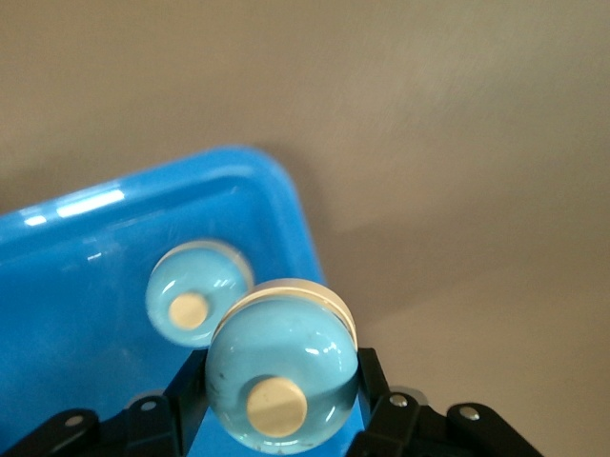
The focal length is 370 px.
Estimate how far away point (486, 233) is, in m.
0.245
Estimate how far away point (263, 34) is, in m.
0.218
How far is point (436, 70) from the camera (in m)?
0.227
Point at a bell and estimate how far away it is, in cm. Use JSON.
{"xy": [279, 375], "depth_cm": 12.0}
